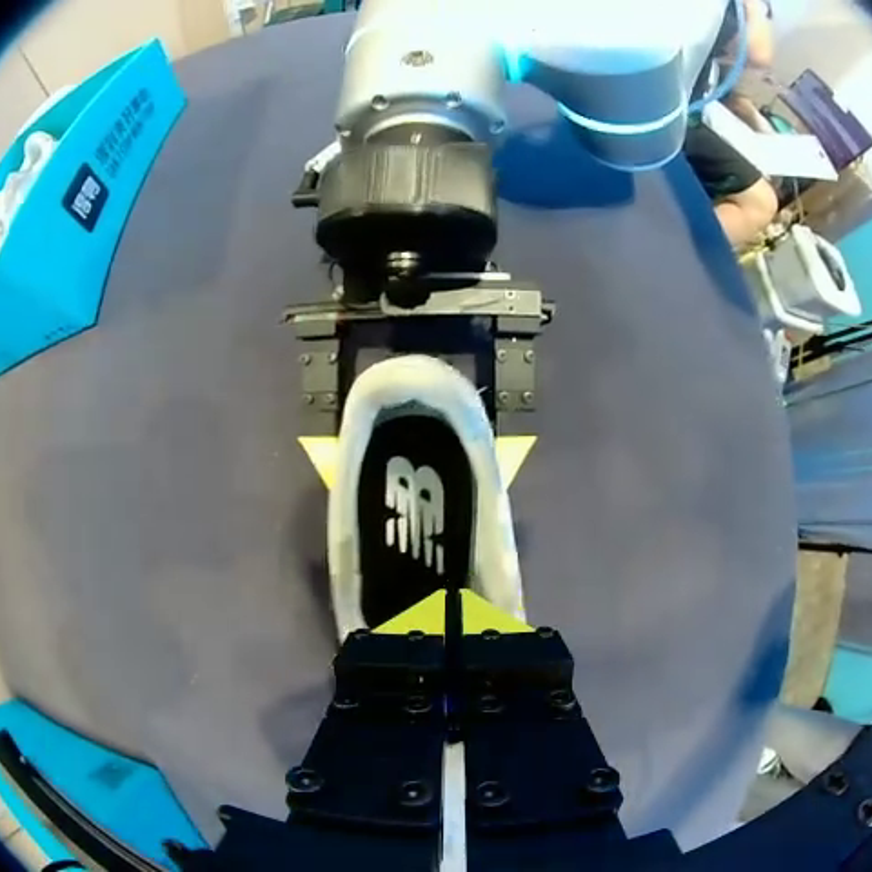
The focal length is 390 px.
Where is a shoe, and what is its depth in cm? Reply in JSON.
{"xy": [420, 513], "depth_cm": 19.2}
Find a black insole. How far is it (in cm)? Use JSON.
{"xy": [416, 473], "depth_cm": 19.3}
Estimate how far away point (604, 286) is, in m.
0.269
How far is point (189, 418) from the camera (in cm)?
22.0
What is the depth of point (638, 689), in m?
0.229
